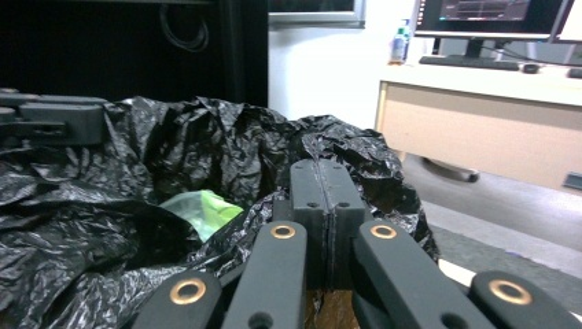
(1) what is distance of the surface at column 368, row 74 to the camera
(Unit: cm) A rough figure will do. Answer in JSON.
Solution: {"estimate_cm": 146}
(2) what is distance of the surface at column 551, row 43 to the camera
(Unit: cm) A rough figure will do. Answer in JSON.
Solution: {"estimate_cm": 131}
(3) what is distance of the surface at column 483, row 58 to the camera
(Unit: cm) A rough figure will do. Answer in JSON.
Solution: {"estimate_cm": 155}
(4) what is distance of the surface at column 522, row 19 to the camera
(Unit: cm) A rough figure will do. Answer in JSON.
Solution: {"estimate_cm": 135}
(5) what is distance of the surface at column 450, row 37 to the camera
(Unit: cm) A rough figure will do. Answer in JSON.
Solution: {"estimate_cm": 155}
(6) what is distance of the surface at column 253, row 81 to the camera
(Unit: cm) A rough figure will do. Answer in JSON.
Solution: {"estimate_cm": 160}
